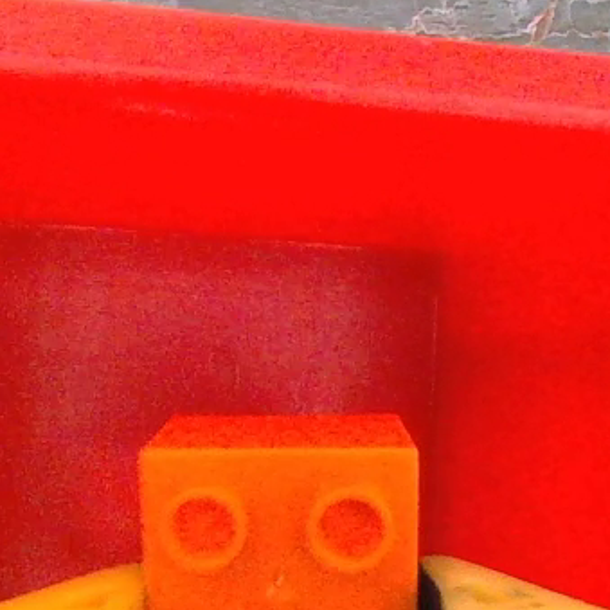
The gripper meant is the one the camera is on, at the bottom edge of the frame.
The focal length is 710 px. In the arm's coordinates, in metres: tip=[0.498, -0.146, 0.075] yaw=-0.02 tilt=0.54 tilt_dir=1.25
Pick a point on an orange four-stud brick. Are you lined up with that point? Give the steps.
Orange four-stud brick: pixel (281, 585)
Where the gripper would land: (281, 596)
Error right in the picture ~ -0.002 m
Error up in the picture ~ 0.005 m
Picture right, in the arm's axes = (cos(yaw), sin(yaw)) = (cos(-0.02), sin(-0.02)) = (1.000, -0.020)
Picture up, in the arm's axes = (-sin(yaw), cos(yaw)) = (0.020, 1.000)
Move = error right * picture right + error up * picture up = -0.002 * (1.000, -0.020) + 0.005 * (0.020, 1.000) = (-0.002, 0.005) m
Goal = tip + move = (0.498, -0.146) + (-0.002, 0.005) = (0.496, -0.141) m
Length of the move = sqrt((-0.002)**2 + 0.005**2) = 0.005 m
Lined up (within 0.02 m)? 0.005 < 0.02, so yes
